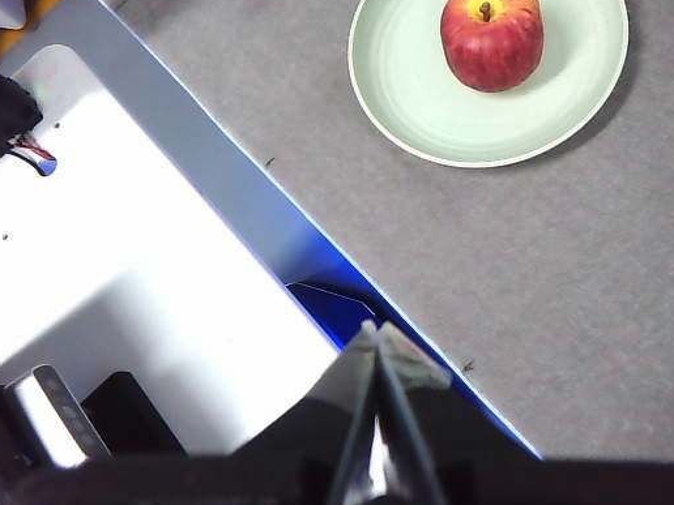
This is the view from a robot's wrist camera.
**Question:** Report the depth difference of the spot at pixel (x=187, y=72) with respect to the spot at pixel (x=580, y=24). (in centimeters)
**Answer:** 8.8cm

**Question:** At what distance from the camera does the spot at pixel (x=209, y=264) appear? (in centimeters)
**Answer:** 45.5cm

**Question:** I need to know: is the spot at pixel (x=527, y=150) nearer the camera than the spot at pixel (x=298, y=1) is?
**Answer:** Yes

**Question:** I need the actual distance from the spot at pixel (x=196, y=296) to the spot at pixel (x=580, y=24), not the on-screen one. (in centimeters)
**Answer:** 34.8cm

